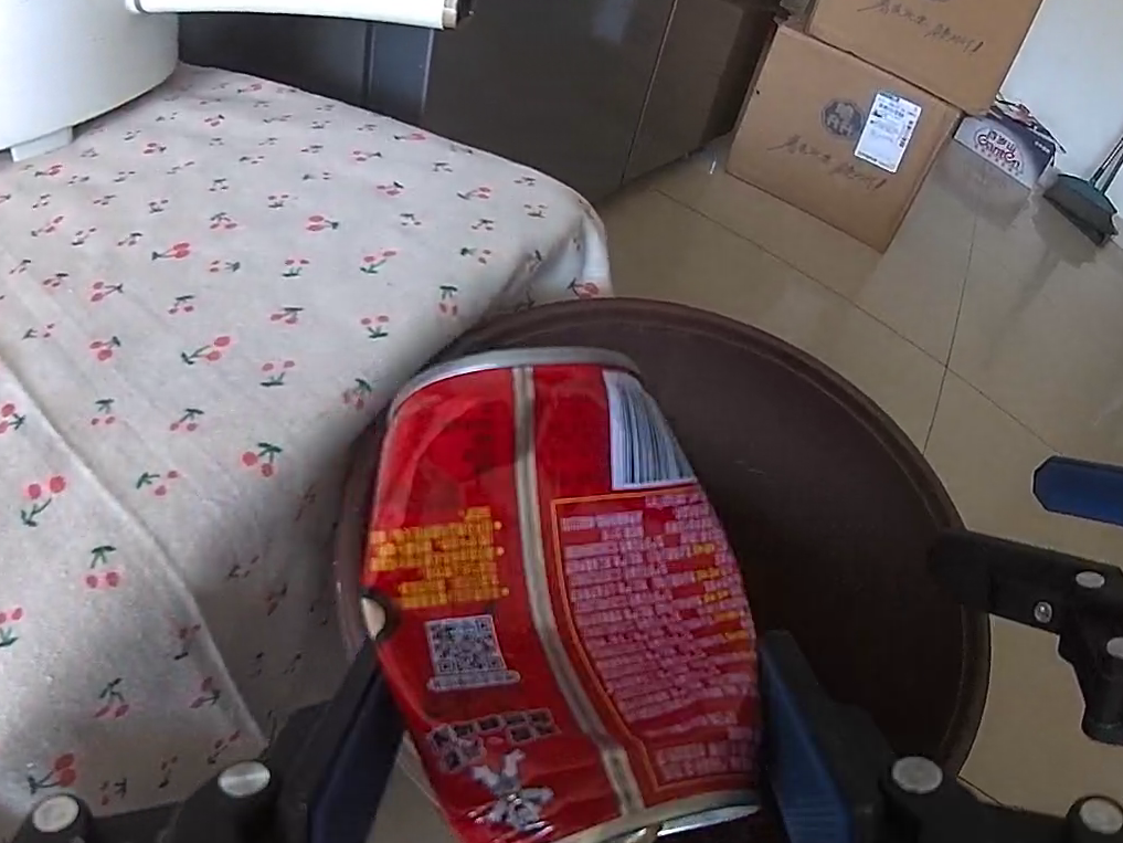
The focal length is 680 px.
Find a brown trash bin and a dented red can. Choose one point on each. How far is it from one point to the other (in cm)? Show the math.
Brown trash bin: pixel (829, 505), depth ≈ 33.4 cm
Dented red can: pixel (553, 580), depth ≈ 10.2 cm
Gap across the image ≈ 13.4 cm
Depth gap = 33.4 − 10.2 = 23.2 cm
Total distance = √(gap across the image² + depth gap²) = √(13.4² + 23.2²) = 26.8 cm
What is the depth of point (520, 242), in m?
0.276
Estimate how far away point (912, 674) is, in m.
0.268
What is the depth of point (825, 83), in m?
0.899
